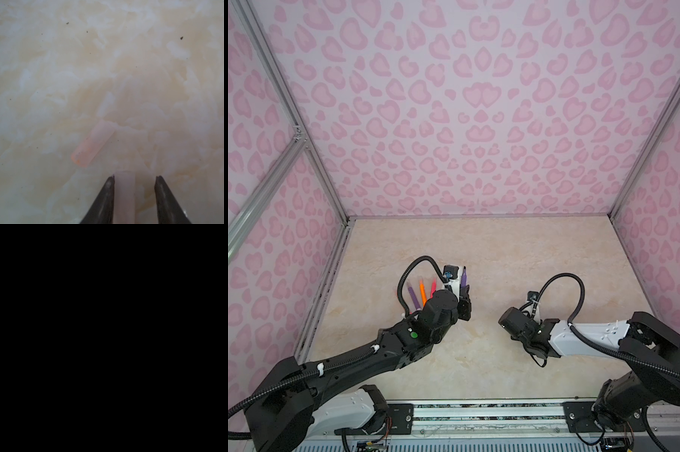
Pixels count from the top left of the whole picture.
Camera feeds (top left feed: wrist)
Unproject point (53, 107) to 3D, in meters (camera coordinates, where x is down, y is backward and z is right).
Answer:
(-0.004, -0.126, -0.051)

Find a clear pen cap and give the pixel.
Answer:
(124, 193)

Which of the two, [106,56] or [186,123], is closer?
[186,123]

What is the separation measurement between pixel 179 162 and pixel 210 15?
0.487 feet

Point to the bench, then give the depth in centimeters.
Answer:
(208, 67), 10.7 centimeters

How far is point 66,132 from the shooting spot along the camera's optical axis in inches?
4.67

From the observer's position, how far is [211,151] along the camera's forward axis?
0.302 feet

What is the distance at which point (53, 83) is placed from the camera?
13.2 cm

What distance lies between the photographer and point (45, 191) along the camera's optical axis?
0.364 feet

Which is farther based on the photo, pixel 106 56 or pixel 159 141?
pixel 106 56

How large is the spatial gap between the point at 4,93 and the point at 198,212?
195mm

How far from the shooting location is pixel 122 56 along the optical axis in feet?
0.413

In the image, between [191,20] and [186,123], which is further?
[191,20]

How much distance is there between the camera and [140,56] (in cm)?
12.3

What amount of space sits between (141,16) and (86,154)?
5.60 inches

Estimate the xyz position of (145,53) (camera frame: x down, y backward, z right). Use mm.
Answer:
(-56, -123, 35)

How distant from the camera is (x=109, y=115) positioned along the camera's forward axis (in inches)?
4.53

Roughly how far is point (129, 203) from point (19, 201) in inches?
3.39

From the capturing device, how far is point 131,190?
0.098m
